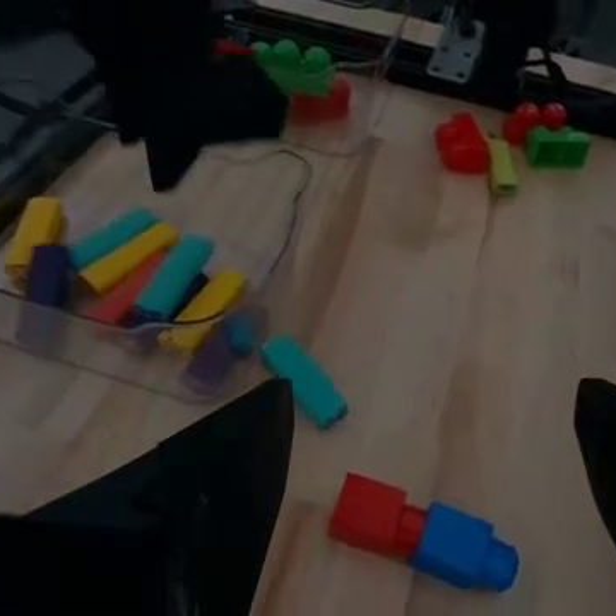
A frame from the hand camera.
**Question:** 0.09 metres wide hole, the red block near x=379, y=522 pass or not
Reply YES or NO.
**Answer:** YES

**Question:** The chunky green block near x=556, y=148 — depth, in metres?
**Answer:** 0.587 metres.

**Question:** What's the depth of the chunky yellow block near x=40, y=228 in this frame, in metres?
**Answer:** That's 0.430 metres.

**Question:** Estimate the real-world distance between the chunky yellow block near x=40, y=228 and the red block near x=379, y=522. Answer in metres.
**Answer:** Looks like 0.346 metres.

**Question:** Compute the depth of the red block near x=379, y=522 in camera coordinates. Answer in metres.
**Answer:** Its depth is about 0.314 metres.

